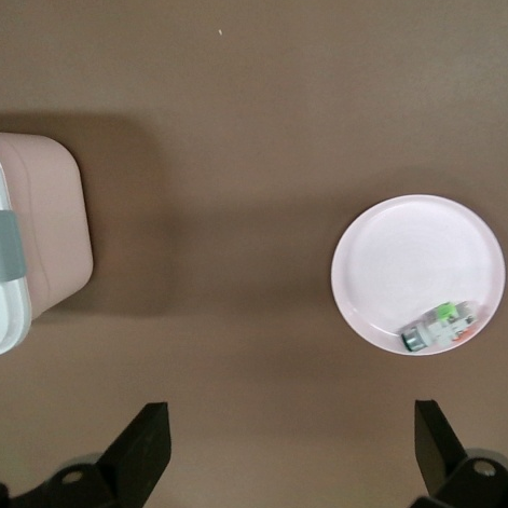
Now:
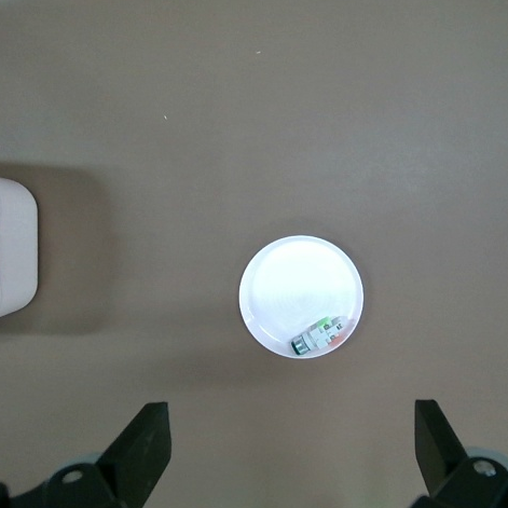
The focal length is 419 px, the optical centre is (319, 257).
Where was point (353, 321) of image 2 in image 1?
[486, 310]
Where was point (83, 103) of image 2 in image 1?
[113, 20]
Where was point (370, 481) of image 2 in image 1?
hidden
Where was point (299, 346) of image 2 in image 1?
[412, 341]
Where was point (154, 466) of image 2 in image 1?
on the gripper
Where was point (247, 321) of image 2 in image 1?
[342, 307]
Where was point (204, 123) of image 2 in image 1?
[274, 35]
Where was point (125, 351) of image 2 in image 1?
[198, 336]
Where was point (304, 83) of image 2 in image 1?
out of view
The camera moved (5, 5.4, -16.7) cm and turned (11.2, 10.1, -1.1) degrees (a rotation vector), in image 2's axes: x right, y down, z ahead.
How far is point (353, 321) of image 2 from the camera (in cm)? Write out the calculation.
Same point in image 1: (486, 310)
Lens distortion: small
Without the rotation = (486, 310) rotated by (-11.2, -10.1, 1.1) degrees = (409, 394)
Parallax in y = 394 - 321 = 73 px
Pixels from centre = 394 - 257 = 137 px
Depth = (focal length * move down - pixels from centre * move ahead) / parallax = (419 * 5.4 - 137 * (-16.7)) / 73 = (2262.6 - (-2287.9)) / 73 = 4550.5 / 73 = 62.3 cm
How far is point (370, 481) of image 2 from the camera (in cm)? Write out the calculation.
Same point in image 1: hidden, so can't triangulate
Depth by eye ≈ 65.9 cm
